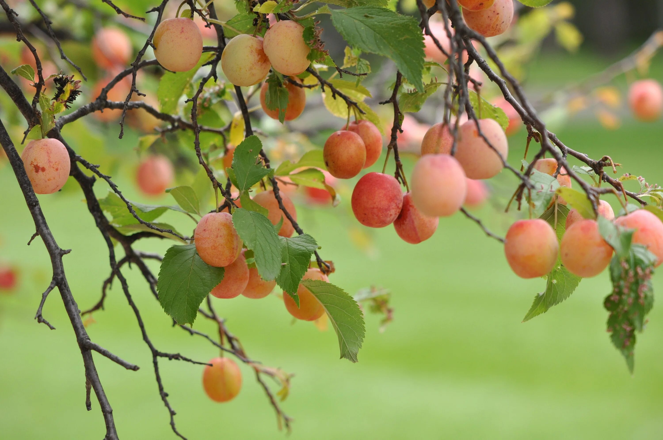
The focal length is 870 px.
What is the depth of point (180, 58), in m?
0.557
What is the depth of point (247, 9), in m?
0.569
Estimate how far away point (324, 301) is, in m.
0.596
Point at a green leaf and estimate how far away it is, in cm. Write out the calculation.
Location: (629, 298)
Edge pixels: (629, 370), (634, 245)
Apparent span = sqrt((634 - 629)^2 + (370 - 245)^2) = 125 px
True span ≈ 6.4 cm
Distance from the camera = focal length * true span / apparent span = 870 * 6.4 / 125 = 44.5 cm
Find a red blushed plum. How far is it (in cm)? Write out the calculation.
Location: (438, 185)
Edge pixels: (435, 154), (441, 216)
Apparent span = sqrt((441 - 435)^2 + (216 - 154)^2) = 62 px
True span ≈ 3.1 cm
Distance from the camera = focal length * true span / apparent span = 870 * 3.1 / 62 = 43.5 cm
